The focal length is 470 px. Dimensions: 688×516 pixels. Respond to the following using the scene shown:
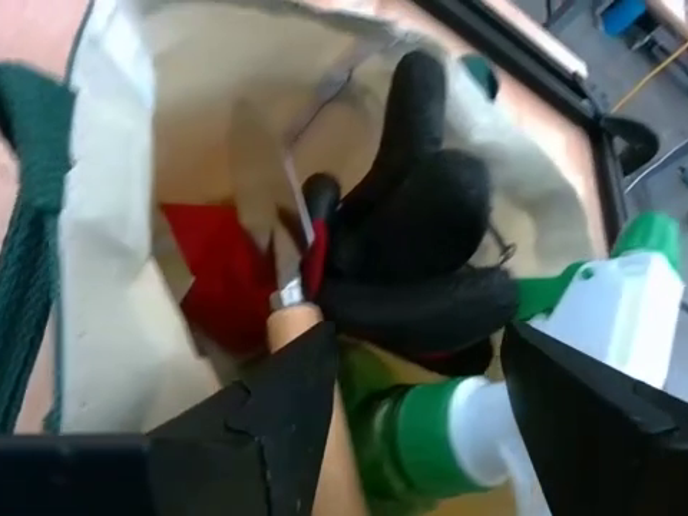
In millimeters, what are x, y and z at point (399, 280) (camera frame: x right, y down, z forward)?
(18, 7, 148)

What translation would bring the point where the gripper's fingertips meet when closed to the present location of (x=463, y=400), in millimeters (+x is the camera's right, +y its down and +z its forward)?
(15, 18, 13)

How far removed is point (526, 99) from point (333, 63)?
41.8 cm

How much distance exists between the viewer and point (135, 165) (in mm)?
97

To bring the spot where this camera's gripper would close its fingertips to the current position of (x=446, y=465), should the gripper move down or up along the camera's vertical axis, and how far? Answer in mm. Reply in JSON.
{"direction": "down", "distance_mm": 34}

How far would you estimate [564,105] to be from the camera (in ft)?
1.72

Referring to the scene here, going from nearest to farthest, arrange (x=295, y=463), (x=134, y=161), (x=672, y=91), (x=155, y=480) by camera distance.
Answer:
(x=155, y=480) → (x=295, y=463) → (x=134, y=161) → (x=672, y=91)

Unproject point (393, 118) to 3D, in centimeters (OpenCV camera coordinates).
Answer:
(1.6, -4.4, 14.7)

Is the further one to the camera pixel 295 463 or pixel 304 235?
pixel 304 235

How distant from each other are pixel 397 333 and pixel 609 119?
0.52 metres

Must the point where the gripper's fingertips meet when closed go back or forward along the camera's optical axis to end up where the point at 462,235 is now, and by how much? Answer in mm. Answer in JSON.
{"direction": "forward", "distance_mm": 23}

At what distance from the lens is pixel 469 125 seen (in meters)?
0.16

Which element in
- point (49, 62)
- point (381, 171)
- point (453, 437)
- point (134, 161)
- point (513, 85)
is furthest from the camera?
point (513, 85)

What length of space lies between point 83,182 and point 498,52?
1.674ft

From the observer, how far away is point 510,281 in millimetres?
135

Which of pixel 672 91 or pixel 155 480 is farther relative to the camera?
pixel 672 91

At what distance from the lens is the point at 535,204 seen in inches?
6.28

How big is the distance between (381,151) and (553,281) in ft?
0.22

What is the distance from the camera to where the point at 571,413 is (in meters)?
0.07

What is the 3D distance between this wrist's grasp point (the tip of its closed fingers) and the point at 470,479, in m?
0.04

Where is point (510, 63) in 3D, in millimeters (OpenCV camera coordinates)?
(184, -214, 501)

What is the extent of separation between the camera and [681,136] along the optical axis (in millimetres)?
3266

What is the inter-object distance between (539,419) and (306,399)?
0.04m

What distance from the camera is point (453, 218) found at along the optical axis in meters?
0.13

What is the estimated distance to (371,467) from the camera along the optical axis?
129mm

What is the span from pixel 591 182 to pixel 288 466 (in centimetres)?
51.8

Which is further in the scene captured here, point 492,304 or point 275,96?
point 275,96
